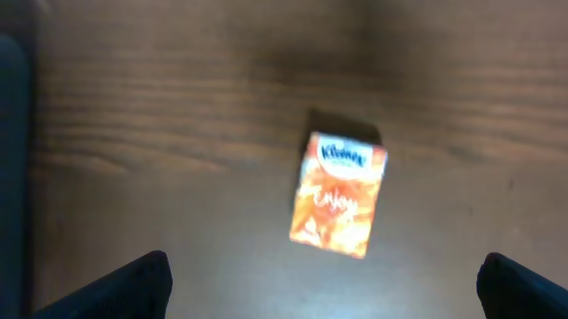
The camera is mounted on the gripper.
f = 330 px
Operator: What is the forward (approach-axis) distance from the jaw tips to the orange-red snack packet at column 344, row 162?
Robot: about 116 millimeters
Operator: Do we move right or left to line up with the orange-red snack packet at column 344, row 162?
Robot: right
